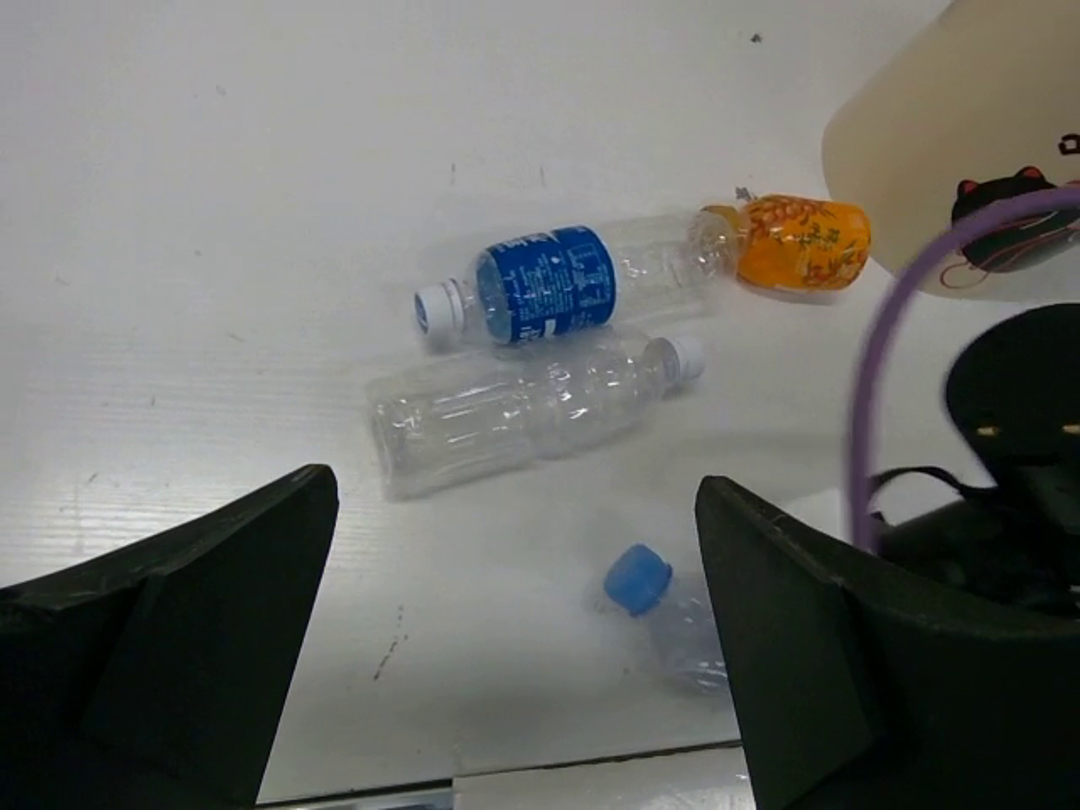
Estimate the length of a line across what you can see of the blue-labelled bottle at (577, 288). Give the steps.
Physical size ≈ 6.1 cm
Endpoints: (568, 228), (584, 328)
Size in the image = √((584 - 568)² + (328 - 228)²) = 101 px
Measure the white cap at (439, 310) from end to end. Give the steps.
Physical size ≈ 3.0 cm
Endpoints: (433, 286), (447, 337)
Size in the image = √((447 - 433)² + (337 - 286)²) = 53 px
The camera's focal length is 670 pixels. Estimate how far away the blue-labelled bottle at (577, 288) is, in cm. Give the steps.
Distance = focal length · physical size / size in the image = 670 · 6.1 / 101 = 40.5 cm
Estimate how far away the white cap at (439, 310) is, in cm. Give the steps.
Distance = focal length · physical size / size in the image = 670 · 3.0 / 53 = 37.9 cm
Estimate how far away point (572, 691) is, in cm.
38.2
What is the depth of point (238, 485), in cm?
36.2
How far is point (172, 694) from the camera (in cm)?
8.6
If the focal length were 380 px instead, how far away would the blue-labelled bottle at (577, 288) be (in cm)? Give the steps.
Distance = focal length · physical size / size in the image = 380 · 6.1 / 101 = 23.0 cm
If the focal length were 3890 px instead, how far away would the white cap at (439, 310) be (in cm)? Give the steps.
Distance = focal length · physical size / size in the image = 3890 · 3.0 / 53 = 220.2 cm
